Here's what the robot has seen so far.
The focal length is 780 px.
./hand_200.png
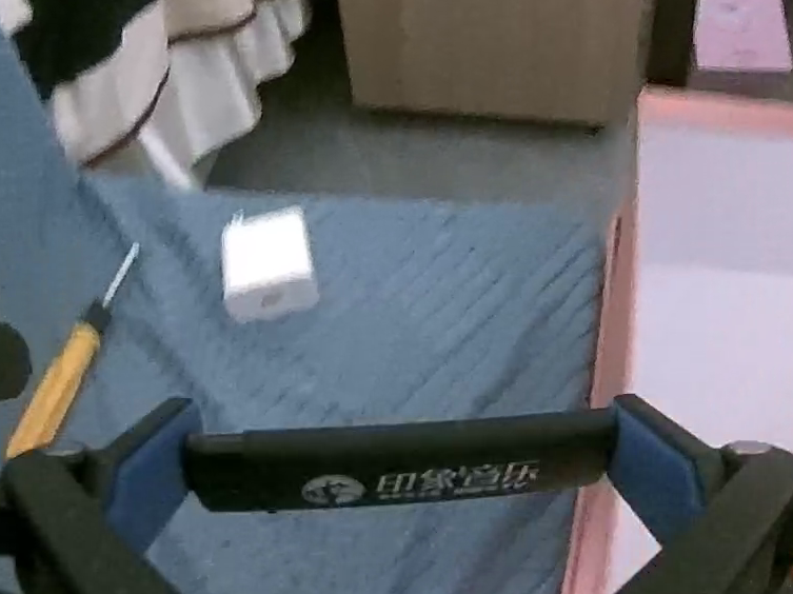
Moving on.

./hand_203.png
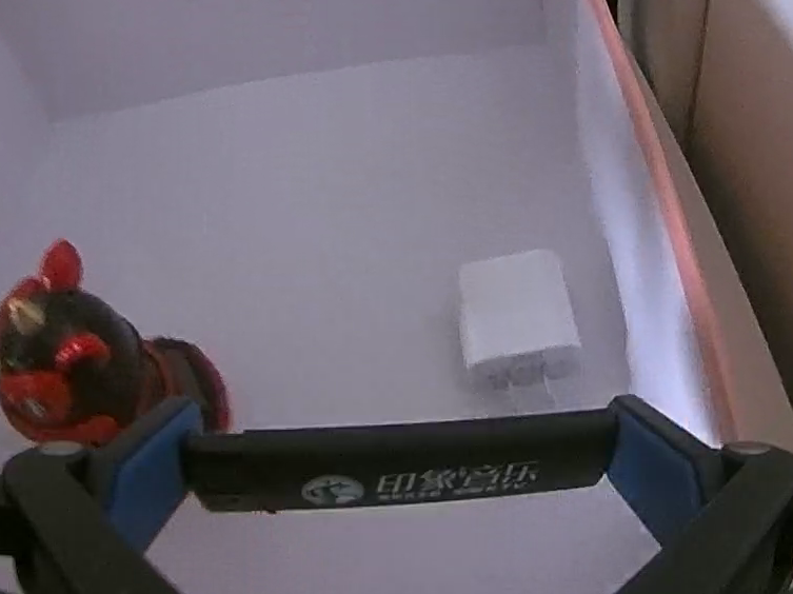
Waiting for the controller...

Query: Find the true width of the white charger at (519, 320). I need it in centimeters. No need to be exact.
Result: 4 centimeters
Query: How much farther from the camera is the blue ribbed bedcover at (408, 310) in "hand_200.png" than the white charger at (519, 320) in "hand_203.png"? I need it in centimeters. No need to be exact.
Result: 16 centimeters
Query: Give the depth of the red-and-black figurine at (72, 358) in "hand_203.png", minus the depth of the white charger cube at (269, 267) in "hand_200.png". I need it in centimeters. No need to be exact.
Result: -20 centimeters
